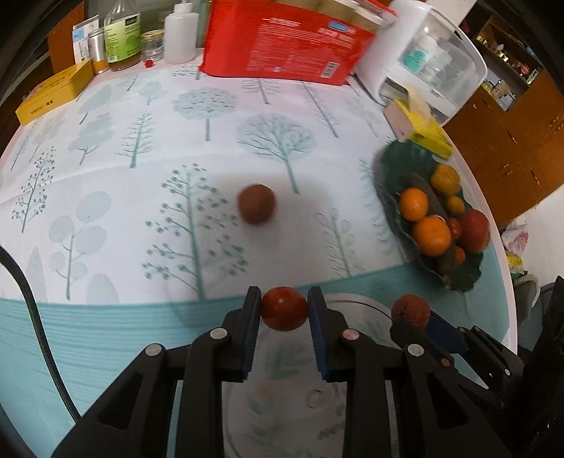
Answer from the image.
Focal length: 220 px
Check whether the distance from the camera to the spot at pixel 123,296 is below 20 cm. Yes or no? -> yes
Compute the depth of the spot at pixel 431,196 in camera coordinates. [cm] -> Looks like 22.0 cm.
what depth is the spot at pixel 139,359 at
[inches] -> The depth is 2.3 in.
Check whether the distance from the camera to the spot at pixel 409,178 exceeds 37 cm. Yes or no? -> no
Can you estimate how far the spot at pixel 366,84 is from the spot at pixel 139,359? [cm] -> Roughly 54.6 cm.
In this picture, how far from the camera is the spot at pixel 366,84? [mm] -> Roughly 361 mm from the viewpoint.
